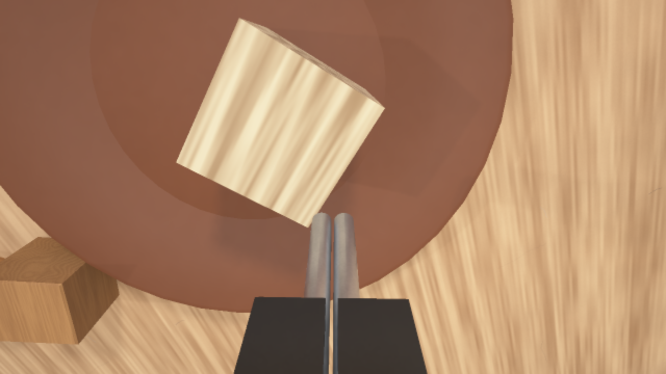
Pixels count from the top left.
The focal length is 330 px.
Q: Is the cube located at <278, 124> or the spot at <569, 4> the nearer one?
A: The cube located at <278, 124>
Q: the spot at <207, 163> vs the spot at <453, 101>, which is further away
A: The spot at <453, 101>
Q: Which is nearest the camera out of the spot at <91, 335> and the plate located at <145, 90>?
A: The plate located at <145, 90>
